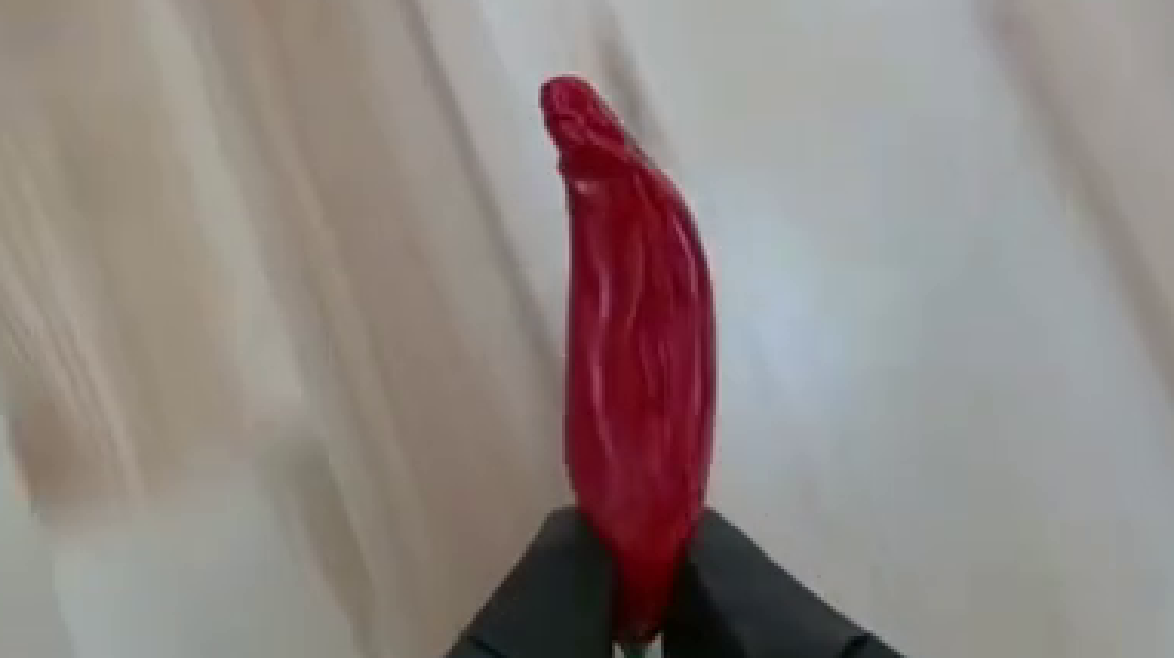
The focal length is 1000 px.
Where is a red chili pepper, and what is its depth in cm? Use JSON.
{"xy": [637, 272], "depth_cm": 10.0}
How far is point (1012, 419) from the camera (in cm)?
13.7
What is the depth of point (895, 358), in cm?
13.9
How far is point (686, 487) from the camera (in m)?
0.098
